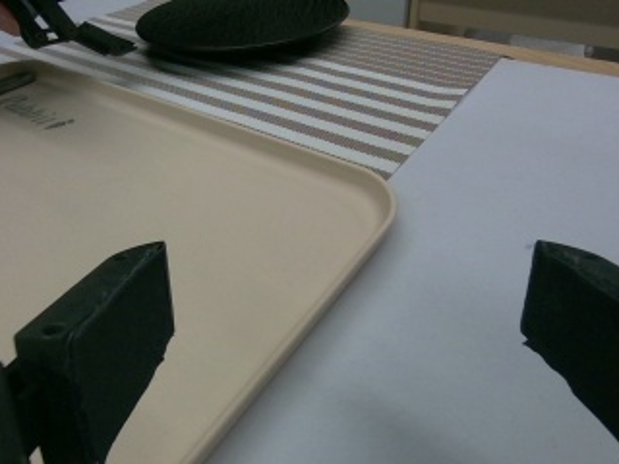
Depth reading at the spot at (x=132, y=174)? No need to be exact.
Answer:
0.25 meters, roughly.
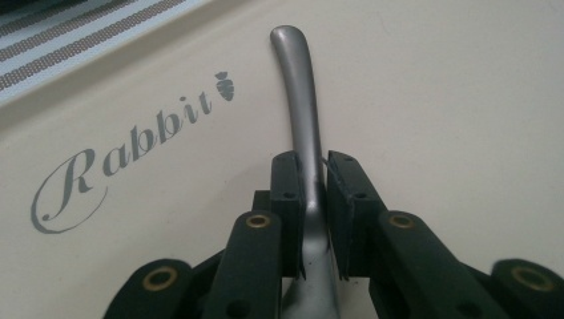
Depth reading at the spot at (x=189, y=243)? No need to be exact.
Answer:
0.11 meters, roughly.
